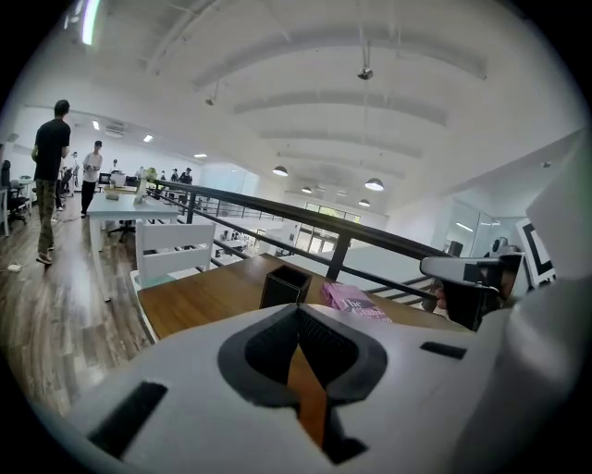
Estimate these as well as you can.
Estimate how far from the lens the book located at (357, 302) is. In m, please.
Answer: about 0.413 m
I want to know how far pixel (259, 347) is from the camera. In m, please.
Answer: about 0.061 m
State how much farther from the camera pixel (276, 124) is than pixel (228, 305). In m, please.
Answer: about 3.074 m
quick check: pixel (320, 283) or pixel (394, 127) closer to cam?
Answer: pixel (320, 283)
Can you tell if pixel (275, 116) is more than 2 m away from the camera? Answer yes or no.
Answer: yes
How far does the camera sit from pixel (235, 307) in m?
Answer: about 0.310 m
